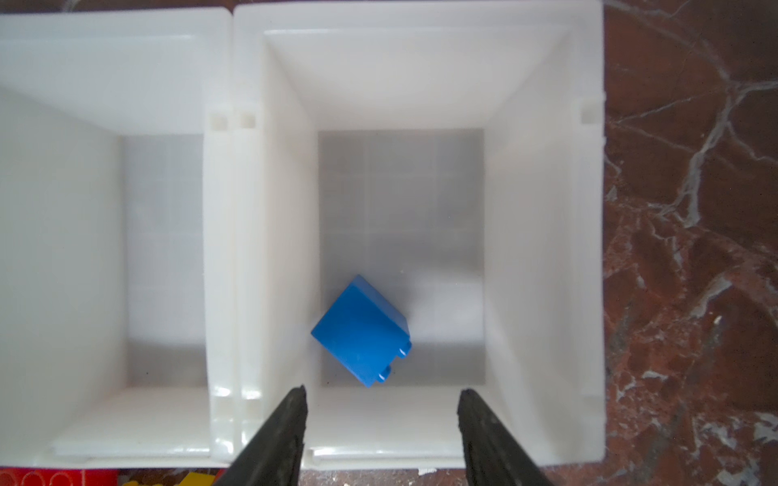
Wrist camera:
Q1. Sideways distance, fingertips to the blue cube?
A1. Left by 0.8 centimeters

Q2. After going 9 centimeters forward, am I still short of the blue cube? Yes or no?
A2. No

